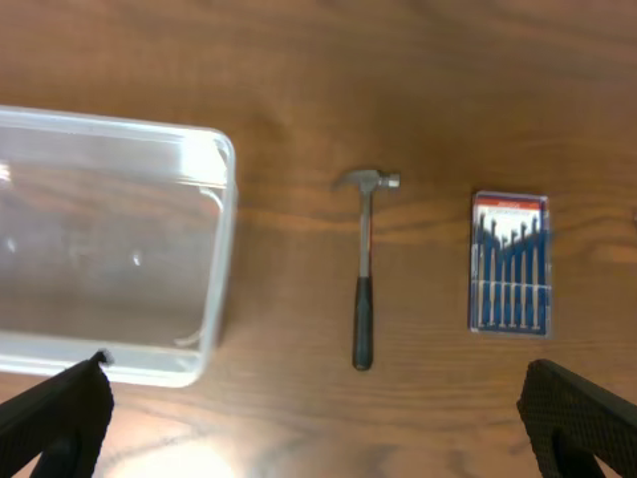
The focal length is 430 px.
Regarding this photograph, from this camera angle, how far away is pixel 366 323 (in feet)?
1.275

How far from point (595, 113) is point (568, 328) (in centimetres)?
22.2

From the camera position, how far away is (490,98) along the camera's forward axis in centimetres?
44.1

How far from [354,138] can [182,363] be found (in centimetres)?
26.1

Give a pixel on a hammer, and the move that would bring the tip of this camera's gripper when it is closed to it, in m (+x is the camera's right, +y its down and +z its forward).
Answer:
[364,287], offset (0.044, 0.010, 0.301)

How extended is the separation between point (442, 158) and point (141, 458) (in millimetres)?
389

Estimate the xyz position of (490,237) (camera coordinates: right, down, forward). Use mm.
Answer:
(162, -2, 408)

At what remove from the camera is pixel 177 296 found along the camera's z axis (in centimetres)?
39.3

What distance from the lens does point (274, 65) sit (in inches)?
17.32

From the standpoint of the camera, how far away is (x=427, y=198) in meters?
0.419

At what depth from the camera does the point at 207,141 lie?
12.62 inches

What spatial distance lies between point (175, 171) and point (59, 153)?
0.112 metres

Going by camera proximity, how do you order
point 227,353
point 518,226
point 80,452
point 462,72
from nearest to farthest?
point 80,452 < point 227,353 < point 518,226 < point 462,72

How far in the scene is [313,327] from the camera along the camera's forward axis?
392 millimetres

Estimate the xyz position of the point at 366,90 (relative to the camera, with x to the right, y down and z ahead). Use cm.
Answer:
(4.9, -15.1, 43.8)

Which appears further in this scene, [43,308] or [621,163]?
[621,163]

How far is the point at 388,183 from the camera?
0.414 meters

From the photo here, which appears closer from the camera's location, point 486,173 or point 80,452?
point 80,452
